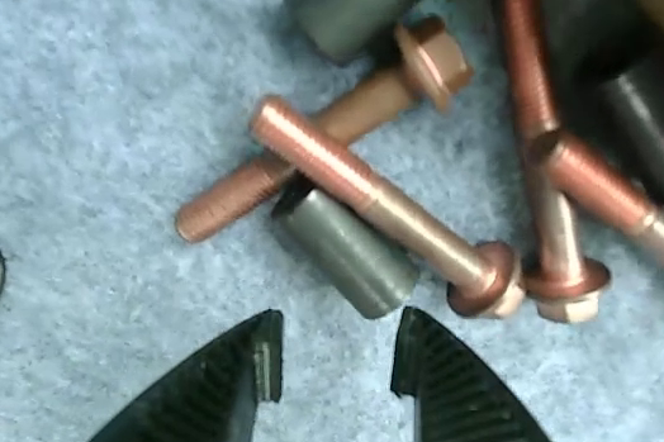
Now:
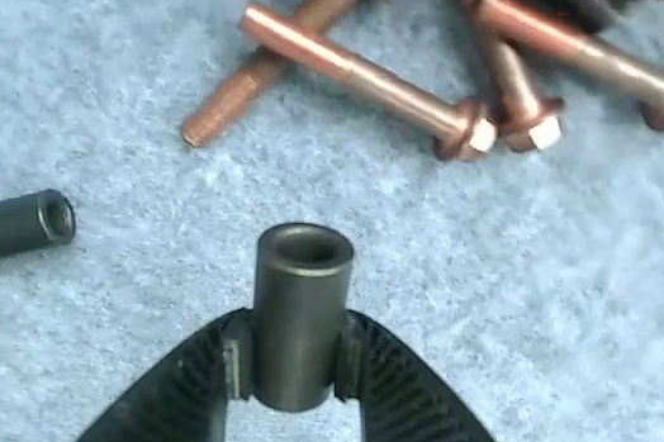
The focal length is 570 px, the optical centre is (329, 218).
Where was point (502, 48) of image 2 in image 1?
[557, 199]
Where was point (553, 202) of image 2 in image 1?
[564, 364]
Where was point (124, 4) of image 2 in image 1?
[112, 42]
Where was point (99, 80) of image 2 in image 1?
[65, 124]
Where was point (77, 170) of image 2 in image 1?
[19, 219]
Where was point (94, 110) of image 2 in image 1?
[52, 157]
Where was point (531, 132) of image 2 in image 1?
[568, 306]
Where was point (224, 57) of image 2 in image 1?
[228, 132]
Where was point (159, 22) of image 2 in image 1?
[153, 72]
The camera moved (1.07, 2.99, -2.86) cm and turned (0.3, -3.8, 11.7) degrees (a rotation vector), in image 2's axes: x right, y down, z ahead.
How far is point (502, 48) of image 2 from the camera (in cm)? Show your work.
Match in image 1: (557, 199)
Lens distortion: small
Corrected for the turn = (557, 199) rotated by (-0.3, 3.8, -11.7) degrees = (593, 150)
Disparity in y = 150 - 48 = 102 px
Pixels from centre = 150 - 218 = -68 px
Depth = (focal length · move down - pixels from centre · move ahead) / disparity = (570 · 2.99 - (-68) · (-2.86)) / 102 = (1704.3 - 194.48) / 102 = 1509.82 / 102 = 14.8 cm
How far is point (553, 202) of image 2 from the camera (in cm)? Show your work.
Match in image 1: (564, 364)
Lens distortion: small
Corrected for the turn = (564, 364) rotated by (-0.3, 3.8, -11.7) degrees = (636, 316)
Disparity in y = 316 - 202 = 114 px
Pixels from centre = 316 - 218 = 98 px
Depth = (focal length · move down - pixels from centre · move ahead) / disparity = (570 · 2.99 - 98 · (-2.86)) / 114 = (1704.3 - (-280.28)) / 114 = 1984.58 / 114 = 17.4 cm
